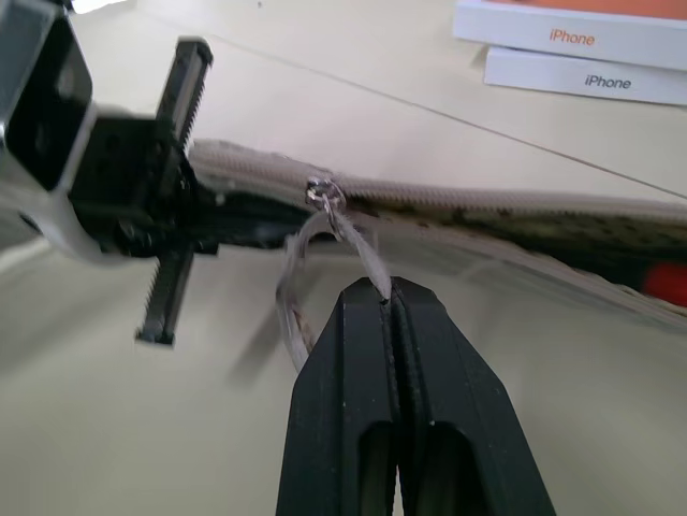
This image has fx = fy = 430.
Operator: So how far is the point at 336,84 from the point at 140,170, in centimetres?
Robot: 25.9 cm
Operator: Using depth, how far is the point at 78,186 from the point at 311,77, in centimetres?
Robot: 27.2 cm
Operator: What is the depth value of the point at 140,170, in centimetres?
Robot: 13.6 cm
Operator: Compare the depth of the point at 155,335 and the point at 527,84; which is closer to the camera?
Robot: the point at 155,335
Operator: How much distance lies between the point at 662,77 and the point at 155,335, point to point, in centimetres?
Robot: 34.7 cm
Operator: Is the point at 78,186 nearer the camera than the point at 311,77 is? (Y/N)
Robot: Y
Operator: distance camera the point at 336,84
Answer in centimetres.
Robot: 35.8 cm
